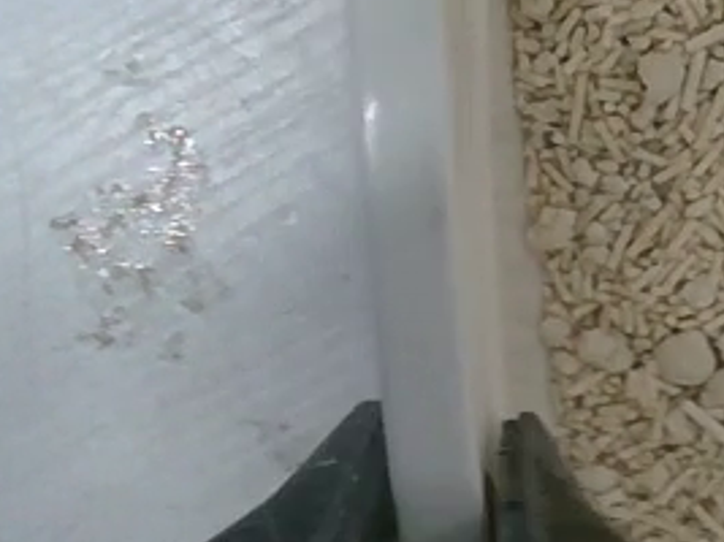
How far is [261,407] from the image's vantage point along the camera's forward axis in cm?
19.4

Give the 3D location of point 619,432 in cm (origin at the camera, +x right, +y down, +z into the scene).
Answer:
(4.3, 2.7, 18.9)

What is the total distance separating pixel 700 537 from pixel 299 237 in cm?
8.3

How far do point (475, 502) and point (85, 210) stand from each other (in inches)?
3.84

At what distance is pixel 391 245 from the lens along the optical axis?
121 mm

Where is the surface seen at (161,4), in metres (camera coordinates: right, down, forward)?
(-0.029, -0.040, 0.182)

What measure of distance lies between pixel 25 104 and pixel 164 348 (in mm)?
43

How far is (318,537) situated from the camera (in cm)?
9.9

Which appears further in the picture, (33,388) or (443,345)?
(33,388)

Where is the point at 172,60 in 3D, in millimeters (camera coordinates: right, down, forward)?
(-28, -32, 184)

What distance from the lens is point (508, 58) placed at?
18.0cm

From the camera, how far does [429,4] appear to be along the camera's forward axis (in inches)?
4.94

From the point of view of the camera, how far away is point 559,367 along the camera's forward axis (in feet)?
0.61

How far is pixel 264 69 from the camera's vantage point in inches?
7.22

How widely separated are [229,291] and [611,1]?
0.246 ft

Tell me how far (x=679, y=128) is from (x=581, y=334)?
3.6 cm

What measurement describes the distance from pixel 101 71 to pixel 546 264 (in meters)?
0.07

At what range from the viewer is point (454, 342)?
11.9 centimetres

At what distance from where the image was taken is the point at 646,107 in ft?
0.59
